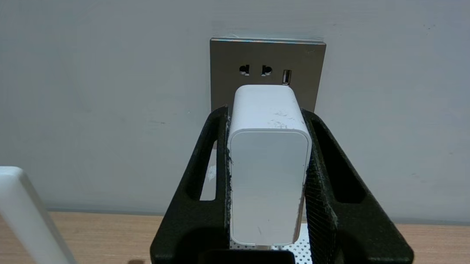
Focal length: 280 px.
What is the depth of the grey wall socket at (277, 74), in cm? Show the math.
Real size ≈ 8.1 cm
Opposite edges: (209, 73), (320, 75)
Apparent size = √((320 - 209)² + (75 - 73)²) = 111 px
Depth = focal length × real size / apparent size = 280 × 8.1 / 111 = 20.4 cm
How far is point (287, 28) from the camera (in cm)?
19.7
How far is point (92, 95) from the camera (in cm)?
21.6
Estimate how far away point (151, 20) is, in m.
0.193
